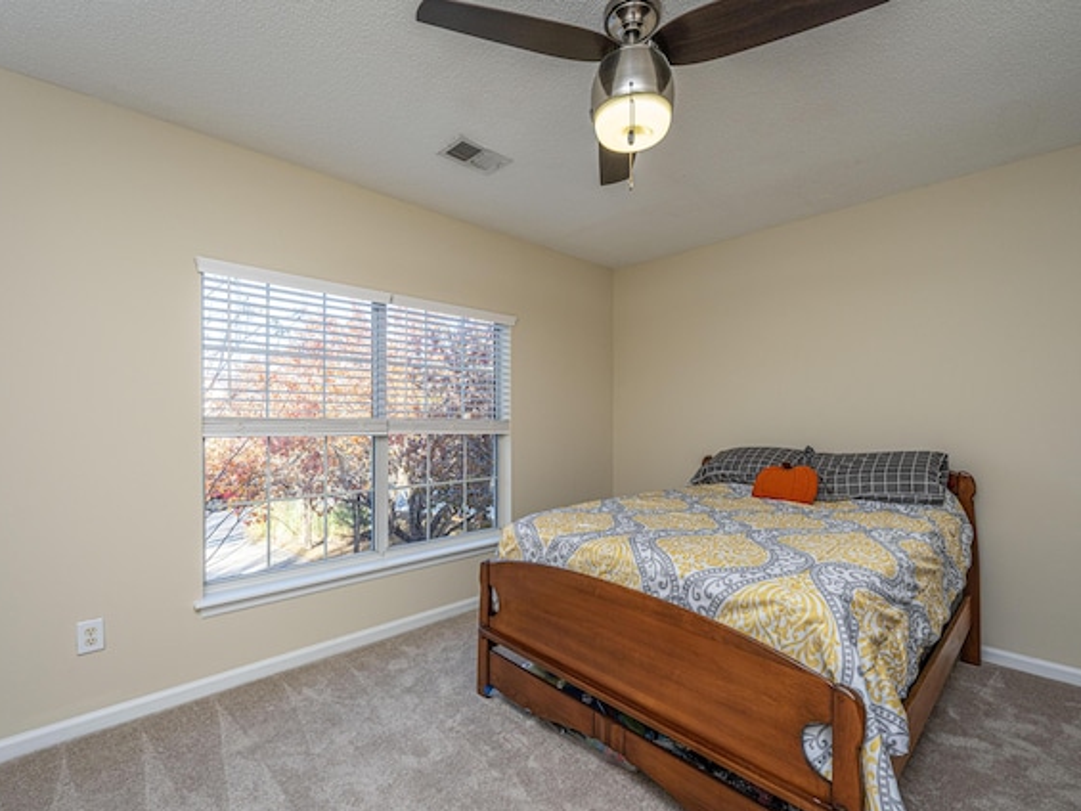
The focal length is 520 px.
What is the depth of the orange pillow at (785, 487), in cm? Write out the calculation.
Edges: (754, 481), (819, 489)
Actual span ≈ 33.2 cm
Span in the image = √((819 - 754)² + (489 - 481)²) = 65 px
Distance from the camera = focal length · actual span / span in the image = 520 · 33.2 / 65 = 265.6 cm
